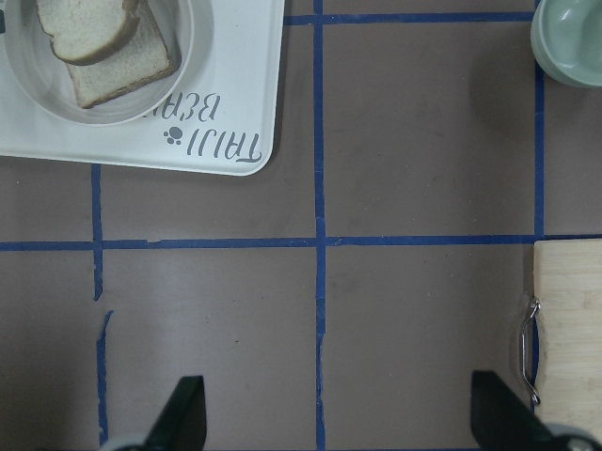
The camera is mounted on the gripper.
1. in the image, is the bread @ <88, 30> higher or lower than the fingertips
The bread @ <88, 30> is higher in the image.
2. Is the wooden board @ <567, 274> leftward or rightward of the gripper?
Right, that's it.
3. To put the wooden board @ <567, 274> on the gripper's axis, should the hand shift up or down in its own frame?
You'd move down.
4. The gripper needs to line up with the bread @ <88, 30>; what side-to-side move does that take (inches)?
From here, 8.7 inches left.
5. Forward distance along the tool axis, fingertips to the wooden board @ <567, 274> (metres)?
Looks like 0.300 metres.
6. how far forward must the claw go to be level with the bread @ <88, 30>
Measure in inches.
Approximately 11.4 inches.
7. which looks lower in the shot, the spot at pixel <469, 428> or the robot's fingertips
The spot at pixel <469, 428> is lower in the shot.
